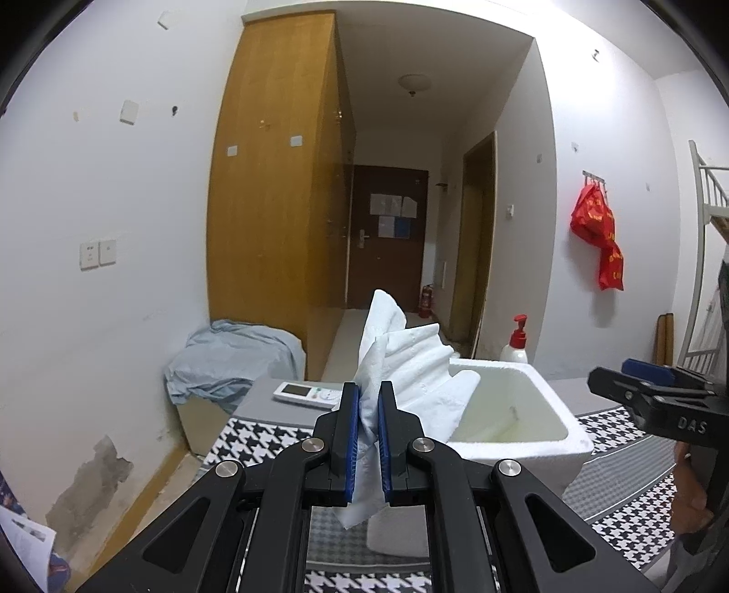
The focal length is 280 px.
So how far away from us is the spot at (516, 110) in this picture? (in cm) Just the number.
134.2
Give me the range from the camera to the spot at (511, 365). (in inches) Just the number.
12.1
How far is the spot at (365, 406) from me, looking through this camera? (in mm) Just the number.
106
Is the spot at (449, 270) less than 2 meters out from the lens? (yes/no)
No
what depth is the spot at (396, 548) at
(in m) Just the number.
0.199
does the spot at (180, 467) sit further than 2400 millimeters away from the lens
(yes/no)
No
